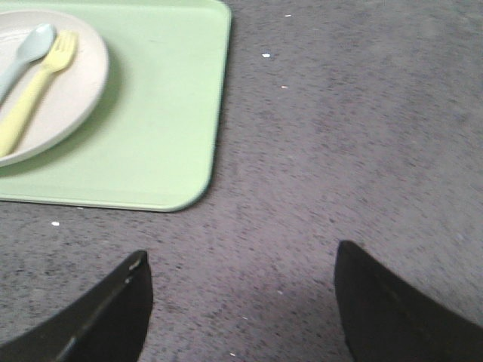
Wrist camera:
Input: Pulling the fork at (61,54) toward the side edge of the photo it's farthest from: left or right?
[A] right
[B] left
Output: A
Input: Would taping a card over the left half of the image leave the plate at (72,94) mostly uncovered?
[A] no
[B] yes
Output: A
